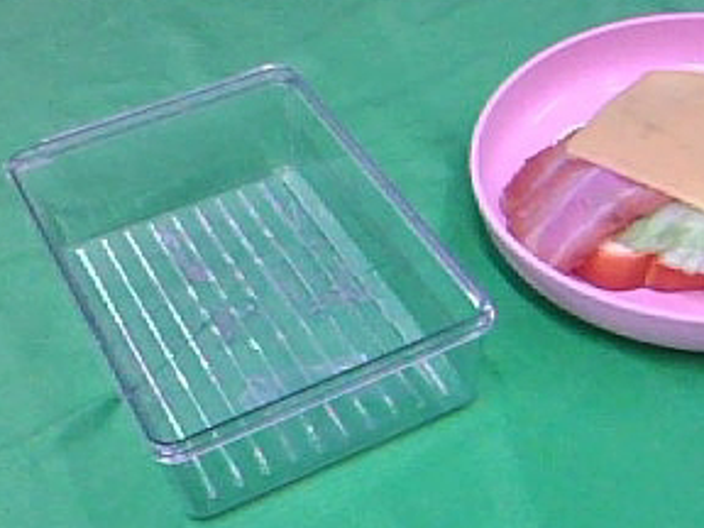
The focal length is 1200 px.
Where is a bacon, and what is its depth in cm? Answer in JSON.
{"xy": [563, 204], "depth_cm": 50.4}
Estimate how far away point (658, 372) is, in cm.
47.7
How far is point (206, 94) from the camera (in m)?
0.537
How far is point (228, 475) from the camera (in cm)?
43.1
